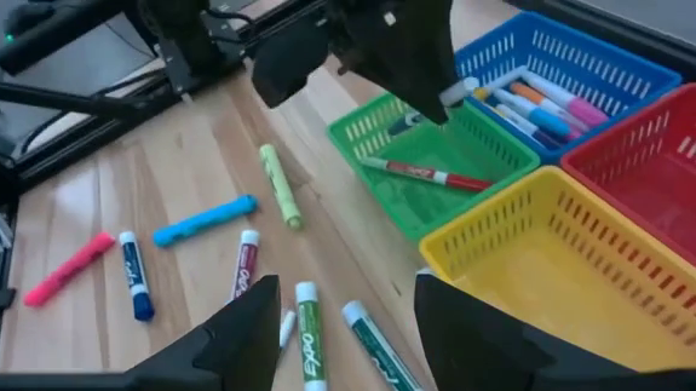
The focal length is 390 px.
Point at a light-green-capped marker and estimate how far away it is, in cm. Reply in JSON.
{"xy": [269, 159], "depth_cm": 43.5}
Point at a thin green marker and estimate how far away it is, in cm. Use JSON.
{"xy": [393, 373], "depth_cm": 27.2}
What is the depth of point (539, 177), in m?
0.27
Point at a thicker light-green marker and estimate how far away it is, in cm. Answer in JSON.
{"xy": [315, 385], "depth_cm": 28.4}
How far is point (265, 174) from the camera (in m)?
0.45
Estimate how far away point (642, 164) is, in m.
0.30
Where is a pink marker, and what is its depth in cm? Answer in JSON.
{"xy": [103, 242], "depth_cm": 45.9}
